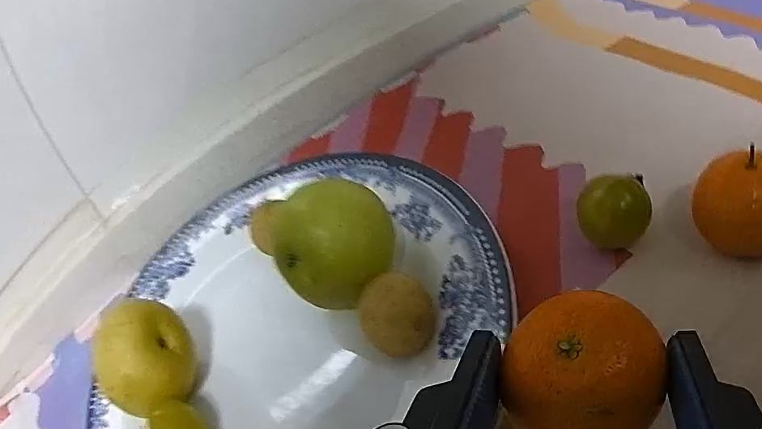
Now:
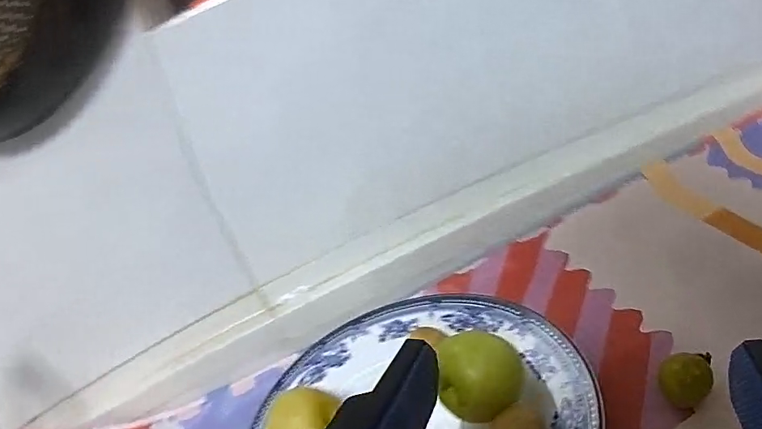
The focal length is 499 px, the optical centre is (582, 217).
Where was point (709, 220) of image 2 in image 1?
[611, 49]
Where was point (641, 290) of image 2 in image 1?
[538, 124]
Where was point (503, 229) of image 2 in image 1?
[365, 79]
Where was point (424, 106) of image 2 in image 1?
out of view
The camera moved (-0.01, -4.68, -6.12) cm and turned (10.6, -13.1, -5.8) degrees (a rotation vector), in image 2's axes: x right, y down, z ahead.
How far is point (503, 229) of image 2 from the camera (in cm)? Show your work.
Same point in image 1: (365, 79)
Lens distortion: too large to triangulate
Depth by eye: about 35.8 cm
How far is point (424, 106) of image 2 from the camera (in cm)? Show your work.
Same point in image 1: out of view, so can't triangulate
Depth by eye: about 30.7 cm
